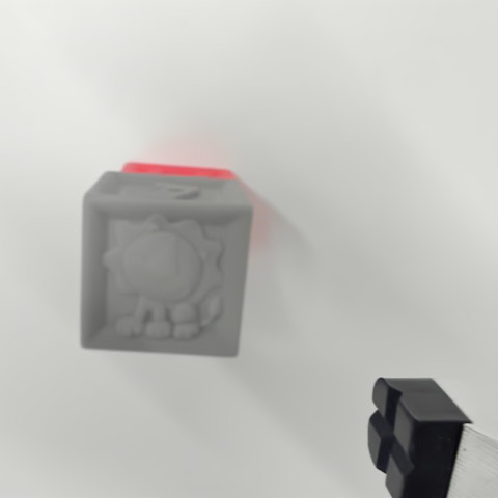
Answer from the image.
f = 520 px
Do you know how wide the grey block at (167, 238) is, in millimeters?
53
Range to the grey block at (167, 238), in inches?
6.7
